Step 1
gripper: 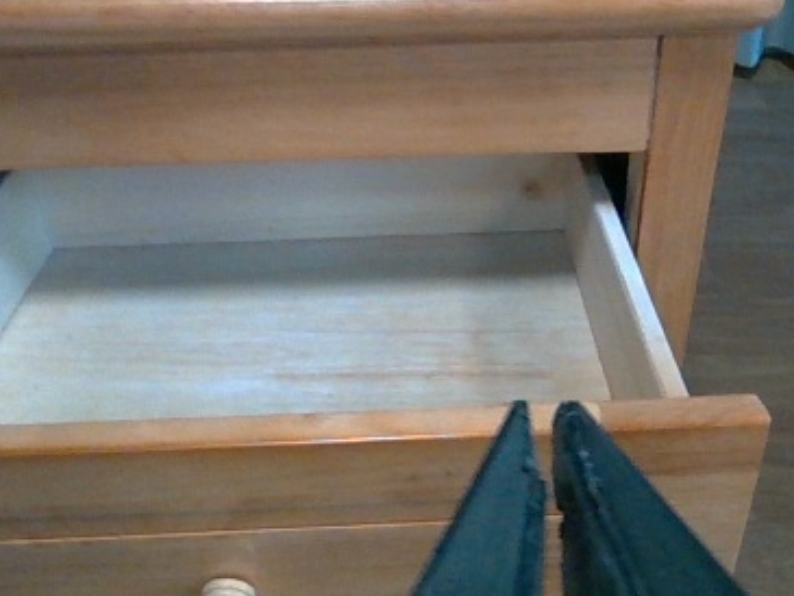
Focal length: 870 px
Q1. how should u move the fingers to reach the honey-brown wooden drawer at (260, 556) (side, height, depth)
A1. 0.077 m left, 0.179 m down, 0.126 m forward

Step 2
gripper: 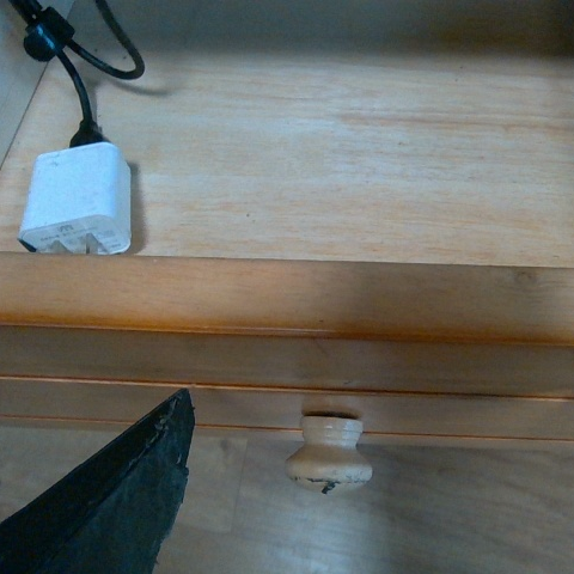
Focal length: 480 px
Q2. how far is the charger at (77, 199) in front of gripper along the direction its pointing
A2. 0.099 m

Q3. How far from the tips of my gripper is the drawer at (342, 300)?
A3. 0.030 m

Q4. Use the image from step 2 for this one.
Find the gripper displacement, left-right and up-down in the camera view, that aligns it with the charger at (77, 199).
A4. 0.111 m left, 0.010 m up

